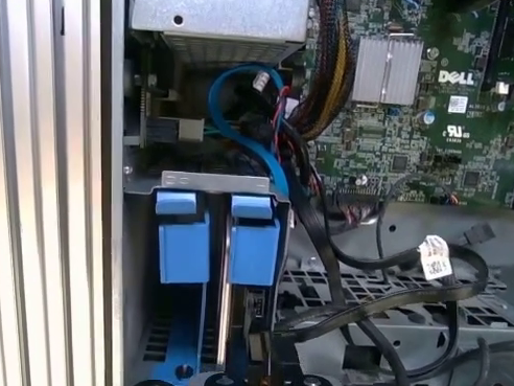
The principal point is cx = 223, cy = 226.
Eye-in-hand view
[request] Determine the vector, in cm, from the camera's origin to the white tag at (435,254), with components along x right, y down, z forward.
[reply] (10.4, 1.4, 20.1)
